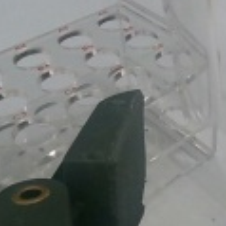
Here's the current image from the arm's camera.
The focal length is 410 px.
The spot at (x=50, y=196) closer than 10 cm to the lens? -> Yes.
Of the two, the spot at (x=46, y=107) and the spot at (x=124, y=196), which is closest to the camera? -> The spot at (x=124, y=196).
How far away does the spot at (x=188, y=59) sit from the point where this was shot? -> Around 19.2 cm.
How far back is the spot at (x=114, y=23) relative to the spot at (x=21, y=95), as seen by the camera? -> Around 3.3 cm.
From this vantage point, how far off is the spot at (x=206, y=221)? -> Around 20.6 cm.
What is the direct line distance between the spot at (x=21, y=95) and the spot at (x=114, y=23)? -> Around 6.6 cm.
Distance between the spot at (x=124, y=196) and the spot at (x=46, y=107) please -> Around 10.8 cm.
